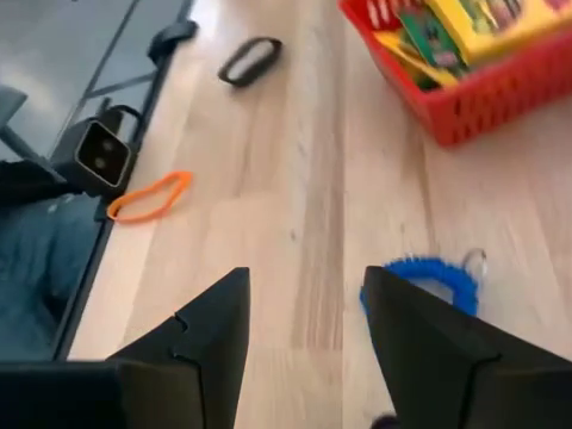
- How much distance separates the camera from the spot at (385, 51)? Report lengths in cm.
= 20.1
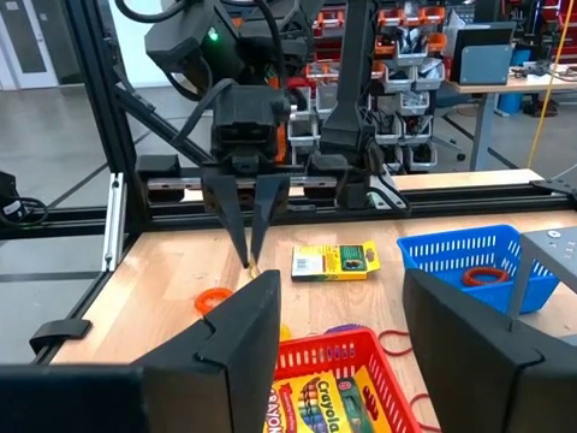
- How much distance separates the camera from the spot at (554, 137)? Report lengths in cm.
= 317.2
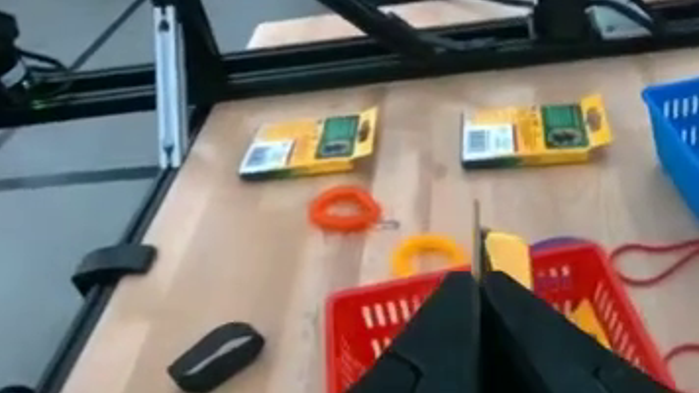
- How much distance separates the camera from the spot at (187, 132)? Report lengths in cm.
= 61.2
